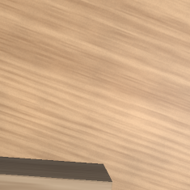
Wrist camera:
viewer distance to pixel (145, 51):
16.9 centimetres.
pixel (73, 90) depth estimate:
16.4 centimetres.
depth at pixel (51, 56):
16.2 centimetres.
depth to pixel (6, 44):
15.9 centimetres.
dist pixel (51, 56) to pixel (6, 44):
3.0 centimetres.
